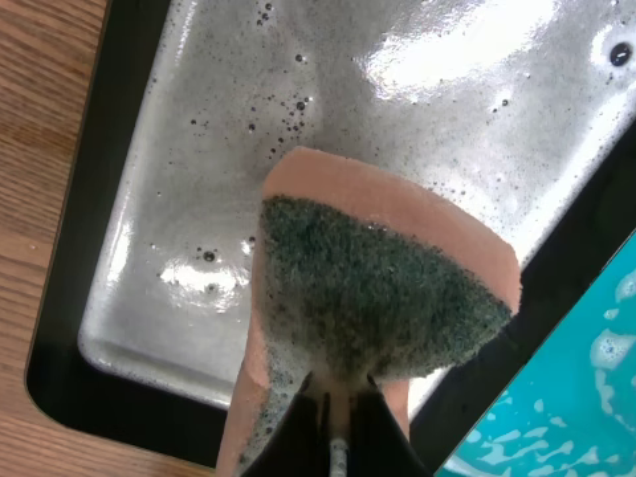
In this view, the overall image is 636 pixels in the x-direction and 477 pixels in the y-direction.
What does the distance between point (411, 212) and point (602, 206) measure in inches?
4.64

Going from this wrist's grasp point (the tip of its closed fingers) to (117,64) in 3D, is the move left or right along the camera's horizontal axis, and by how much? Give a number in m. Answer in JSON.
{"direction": "left", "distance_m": 0.067}

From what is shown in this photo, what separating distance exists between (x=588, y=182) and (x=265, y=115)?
134 millimetres

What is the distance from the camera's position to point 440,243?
0.299 feet

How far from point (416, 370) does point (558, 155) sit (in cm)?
12.0

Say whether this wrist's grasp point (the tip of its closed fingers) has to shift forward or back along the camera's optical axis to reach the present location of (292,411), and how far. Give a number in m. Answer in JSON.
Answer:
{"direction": "back", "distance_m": 0.021}

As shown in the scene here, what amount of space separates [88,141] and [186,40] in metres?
0.05

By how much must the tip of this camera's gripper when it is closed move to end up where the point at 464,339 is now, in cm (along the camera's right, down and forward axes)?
(3.1, -1.0, 0.4)

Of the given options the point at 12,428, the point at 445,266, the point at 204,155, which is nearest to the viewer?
the point at 445,266

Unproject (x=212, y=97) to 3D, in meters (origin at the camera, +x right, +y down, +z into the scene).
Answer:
(-0.039, -0.053, 0.164)

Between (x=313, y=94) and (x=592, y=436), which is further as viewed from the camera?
(x=592, y=436)

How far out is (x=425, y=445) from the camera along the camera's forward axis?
212 mm

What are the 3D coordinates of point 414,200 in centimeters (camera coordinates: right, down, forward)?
(2.1, -0.8, 9.2)

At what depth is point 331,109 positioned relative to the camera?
0.17 meters

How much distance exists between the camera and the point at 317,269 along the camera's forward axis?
0.09m

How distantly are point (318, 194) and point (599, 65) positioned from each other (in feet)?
0.44

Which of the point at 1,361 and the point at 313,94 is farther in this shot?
the point at 1,361

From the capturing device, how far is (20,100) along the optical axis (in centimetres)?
17.5

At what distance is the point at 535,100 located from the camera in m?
0.16

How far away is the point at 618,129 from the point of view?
0.16m

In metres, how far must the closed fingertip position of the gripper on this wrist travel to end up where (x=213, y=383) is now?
0.14

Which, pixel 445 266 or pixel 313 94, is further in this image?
pixel 313 94

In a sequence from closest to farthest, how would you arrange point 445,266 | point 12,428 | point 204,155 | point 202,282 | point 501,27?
point 445,266, point 501,27, point 204,155, point 202,282, point 12,428

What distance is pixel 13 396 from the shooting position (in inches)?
9.48

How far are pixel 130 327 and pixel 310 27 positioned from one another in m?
0.16

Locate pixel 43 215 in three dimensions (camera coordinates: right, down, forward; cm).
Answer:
(-12.2, -1.0, 19.5)

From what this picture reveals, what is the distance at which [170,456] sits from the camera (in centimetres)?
20.0
